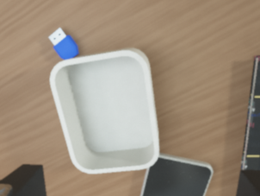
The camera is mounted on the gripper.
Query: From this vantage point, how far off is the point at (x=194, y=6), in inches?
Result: 8.6 in
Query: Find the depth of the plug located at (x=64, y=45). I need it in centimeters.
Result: 22.7 cm
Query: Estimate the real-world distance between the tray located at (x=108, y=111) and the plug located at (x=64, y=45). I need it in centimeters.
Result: 7.4 cm
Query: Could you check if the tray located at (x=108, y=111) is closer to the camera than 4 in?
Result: no
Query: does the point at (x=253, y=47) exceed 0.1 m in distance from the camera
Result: yes
